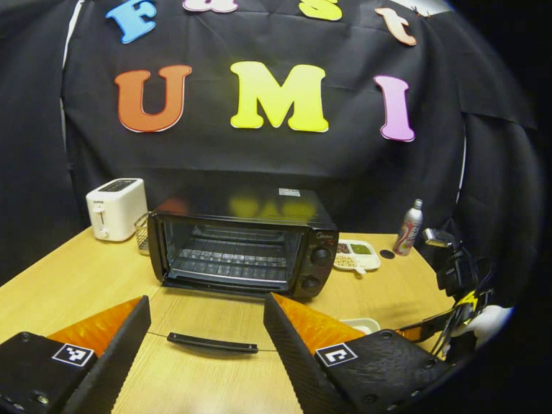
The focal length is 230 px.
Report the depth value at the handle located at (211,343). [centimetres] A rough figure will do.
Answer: 27 centimeters.
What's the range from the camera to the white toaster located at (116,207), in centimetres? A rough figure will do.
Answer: 48 centimeters.
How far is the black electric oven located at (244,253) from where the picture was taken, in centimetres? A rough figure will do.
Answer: 49 centimeters.
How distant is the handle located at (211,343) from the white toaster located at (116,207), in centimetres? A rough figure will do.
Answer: 44 centimeters.
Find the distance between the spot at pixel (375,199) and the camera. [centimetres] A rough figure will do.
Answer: 83 centimeters.
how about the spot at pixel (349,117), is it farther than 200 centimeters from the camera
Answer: No.
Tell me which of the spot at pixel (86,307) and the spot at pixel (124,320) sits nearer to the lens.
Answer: The spot at pixel (124,320).
